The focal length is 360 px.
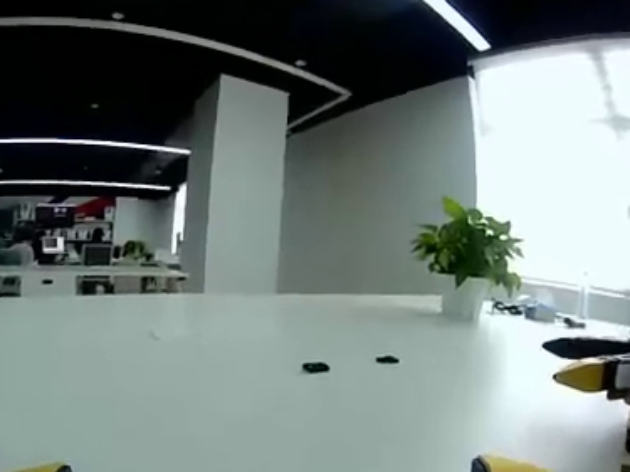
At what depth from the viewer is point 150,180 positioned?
15.317 ft

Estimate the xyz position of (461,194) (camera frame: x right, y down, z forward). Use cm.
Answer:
(106.6, -33.7, 243.9)

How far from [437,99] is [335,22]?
992 mm

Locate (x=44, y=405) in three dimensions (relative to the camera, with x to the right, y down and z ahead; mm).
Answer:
(-224, 133, 207)

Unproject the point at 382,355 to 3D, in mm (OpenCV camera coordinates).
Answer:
(103, 172, 500)

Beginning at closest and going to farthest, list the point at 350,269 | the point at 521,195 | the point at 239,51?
1. the point at 521,195
2. the point at 239,51
3. the point at 350,269

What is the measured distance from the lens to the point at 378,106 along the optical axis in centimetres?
313.7

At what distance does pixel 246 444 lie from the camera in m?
0.21

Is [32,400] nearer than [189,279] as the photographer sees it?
Yes

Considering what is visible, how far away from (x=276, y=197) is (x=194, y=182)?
0.71 m

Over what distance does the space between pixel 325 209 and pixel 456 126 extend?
1.58 m

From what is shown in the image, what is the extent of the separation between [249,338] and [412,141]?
264.1 centimetres

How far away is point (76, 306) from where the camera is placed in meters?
0.68

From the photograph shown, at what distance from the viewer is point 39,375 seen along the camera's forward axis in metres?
0.27

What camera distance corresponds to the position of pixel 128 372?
325 millimetres

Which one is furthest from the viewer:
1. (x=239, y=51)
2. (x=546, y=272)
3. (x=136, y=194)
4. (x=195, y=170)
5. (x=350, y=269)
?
(x=136, y=194)

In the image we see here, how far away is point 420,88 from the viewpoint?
277.3cm

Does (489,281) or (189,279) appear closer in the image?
(489,281)

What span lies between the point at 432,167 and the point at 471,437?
2635mm

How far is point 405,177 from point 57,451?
291.0cm

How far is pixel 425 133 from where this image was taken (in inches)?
106.99

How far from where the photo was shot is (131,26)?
2032mm

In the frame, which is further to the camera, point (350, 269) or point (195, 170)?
point (350, 269)
